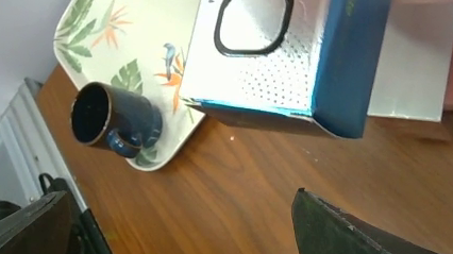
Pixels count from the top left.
Is the right half of the image free of the dark cup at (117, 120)?
Yes

Where would the dark cup land, bottom or top, once the image is given a quarter-turn clockwise?
Top

